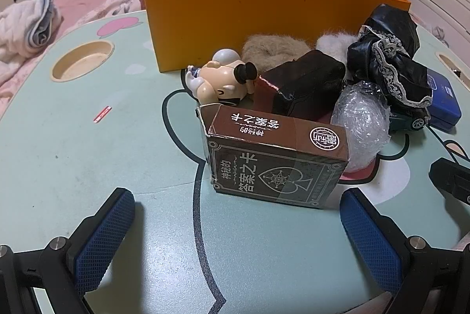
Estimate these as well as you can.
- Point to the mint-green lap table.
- x=41, y=160
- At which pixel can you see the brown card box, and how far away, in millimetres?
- x=273, y=160, 93 millimeters
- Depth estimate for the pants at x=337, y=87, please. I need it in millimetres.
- no pants in view
